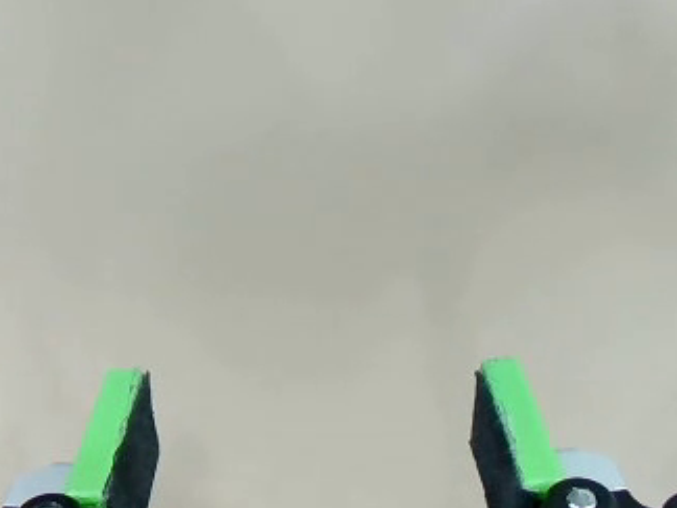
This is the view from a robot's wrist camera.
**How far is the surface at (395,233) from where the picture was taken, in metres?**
Depth: 0.356 metres.

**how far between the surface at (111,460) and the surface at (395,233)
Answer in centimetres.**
Around 25.5 centimetres, point to point.

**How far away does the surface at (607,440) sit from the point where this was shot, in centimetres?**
32.3 centimetres, roughly.

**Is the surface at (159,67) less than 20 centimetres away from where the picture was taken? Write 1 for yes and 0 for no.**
0

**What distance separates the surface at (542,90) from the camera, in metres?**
The surface at (542,90) sits about 0.392 metres away.

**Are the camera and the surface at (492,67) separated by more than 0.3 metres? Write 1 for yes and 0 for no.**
1

